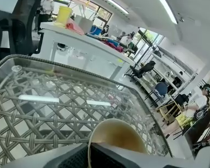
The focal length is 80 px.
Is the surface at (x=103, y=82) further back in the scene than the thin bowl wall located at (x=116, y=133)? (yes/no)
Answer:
yes
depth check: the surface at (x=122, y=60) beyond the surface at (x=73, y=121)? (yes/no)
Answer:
yes
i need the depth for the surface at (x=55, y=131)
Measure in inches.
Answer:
roughly 4.5 inches
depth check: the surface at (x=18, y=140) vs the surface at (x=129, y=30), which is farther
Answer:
the surface at (x=129, y=30)
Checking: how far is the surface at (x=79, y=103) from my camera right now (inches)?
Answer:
roughly 7.8 inches
